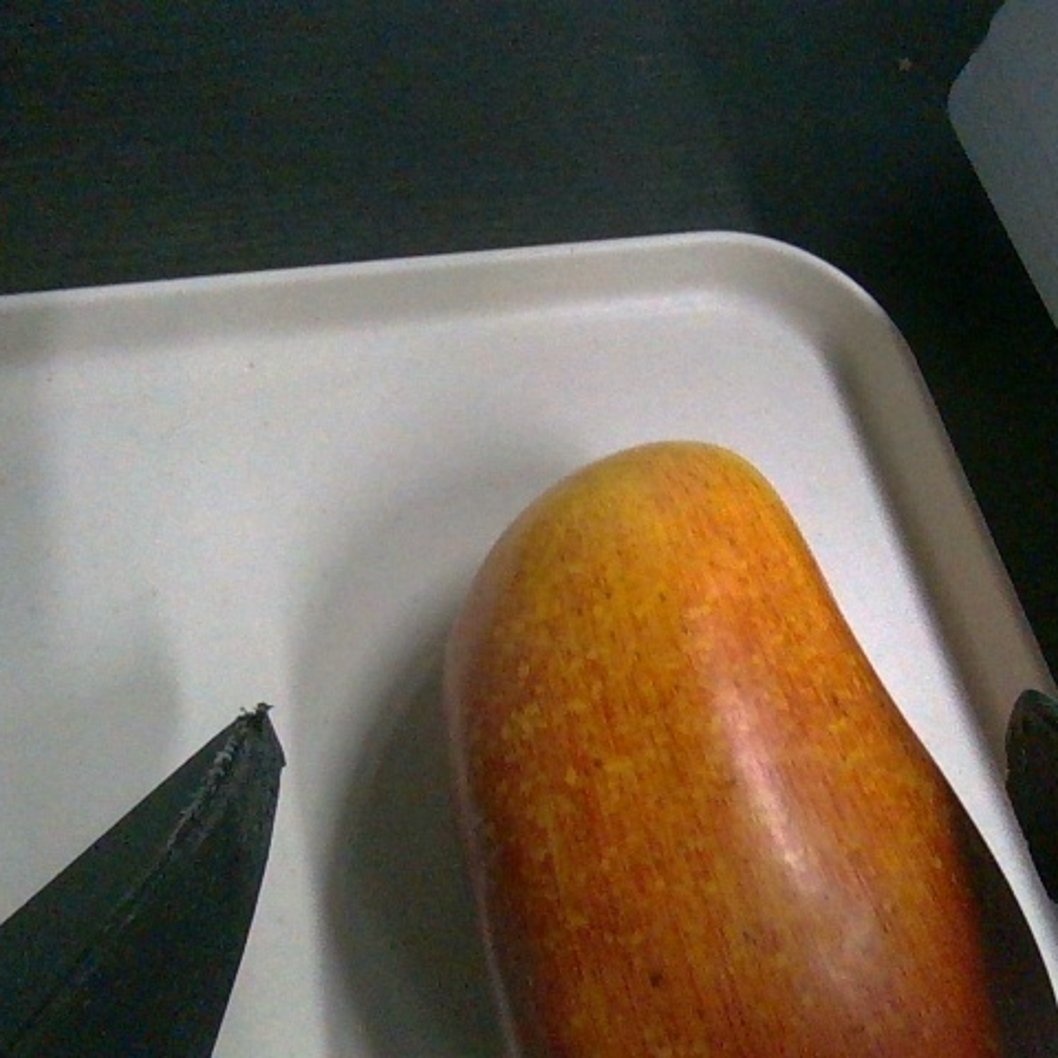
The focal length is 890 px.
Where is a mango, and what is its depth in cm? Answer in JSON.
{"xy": [737, 772], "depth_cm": 8.4}
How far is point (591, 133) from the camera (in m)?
0.20
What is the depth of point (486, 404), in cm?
16.2
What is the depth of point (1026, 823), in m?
0.10
